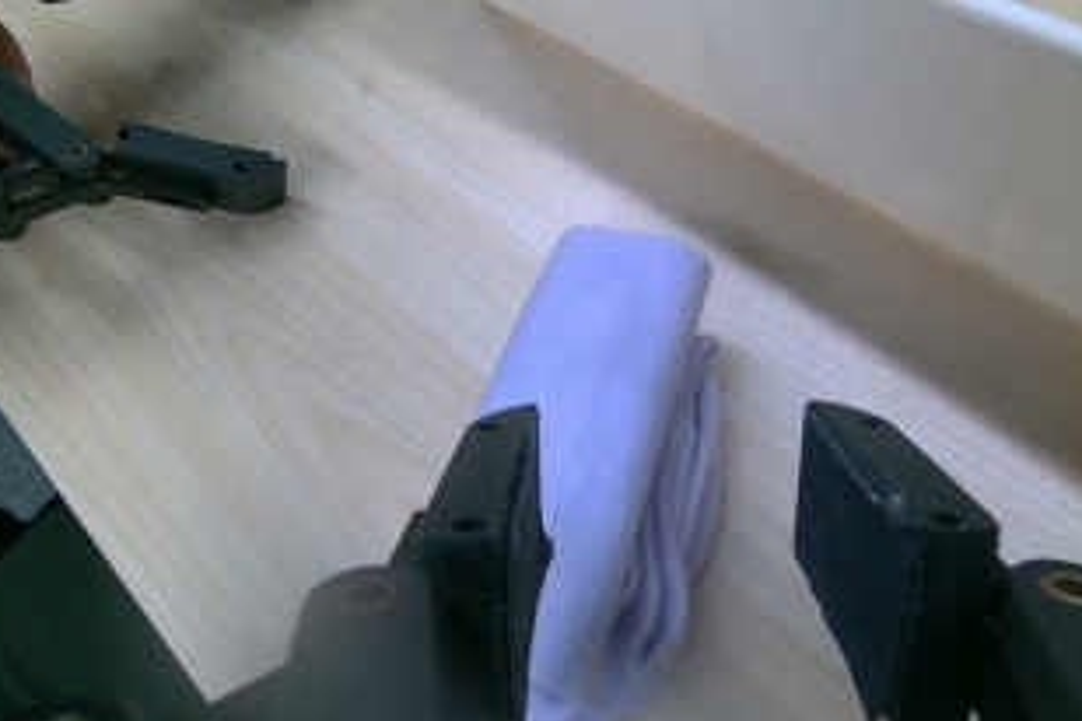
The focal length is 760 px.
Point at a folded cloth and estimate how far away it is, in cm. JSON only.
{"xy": [618, 474], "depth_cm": 13.8}
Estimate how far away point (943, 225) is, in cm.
14.4
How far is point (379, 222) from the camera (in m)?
0.203
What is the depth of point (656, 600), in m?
0.142
